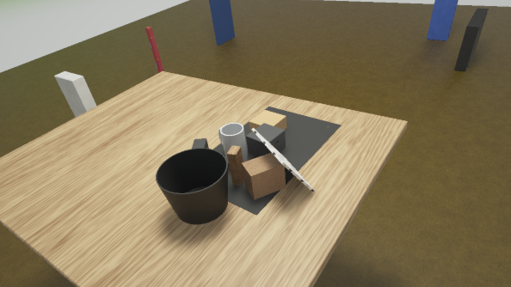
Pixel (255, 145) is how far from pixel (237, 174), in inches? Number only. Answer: 5.2
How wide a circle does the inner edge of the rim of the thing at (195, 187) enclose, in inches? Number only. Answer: 6.5
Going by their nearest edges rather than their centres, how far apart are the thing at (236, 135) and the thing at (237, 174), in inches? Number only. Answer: 1.9
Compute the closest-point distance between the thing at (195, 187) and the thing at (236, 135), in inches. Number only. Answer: 3.4
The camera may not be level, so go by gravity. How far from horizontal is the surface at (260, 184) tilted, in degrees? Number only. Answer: 90
